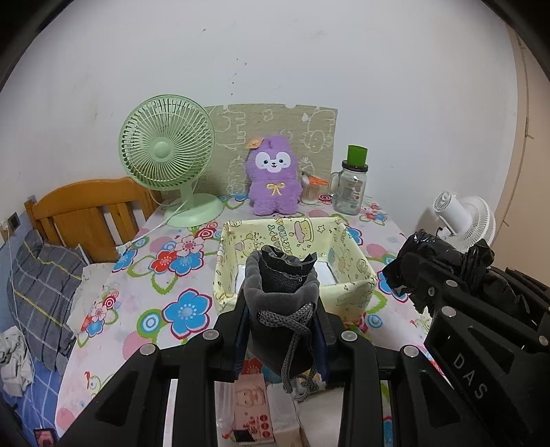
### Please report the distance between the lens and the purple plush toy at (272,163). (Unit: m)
0.520

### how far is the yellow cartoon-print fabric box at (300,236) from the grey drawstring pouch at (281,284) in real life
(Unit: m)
0.253

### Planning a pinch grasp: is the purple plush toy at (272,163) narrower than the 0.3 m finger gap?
yes

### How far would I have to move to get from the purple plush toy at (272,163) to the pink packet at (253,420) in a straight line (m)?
0.529

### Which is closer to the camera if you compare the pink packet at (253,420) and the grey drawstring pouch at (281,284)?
grey drawstring pouch

